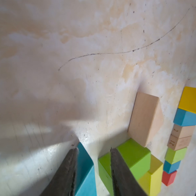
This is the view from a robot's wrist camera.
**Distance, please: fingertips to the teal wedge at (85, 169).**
1.1 cm

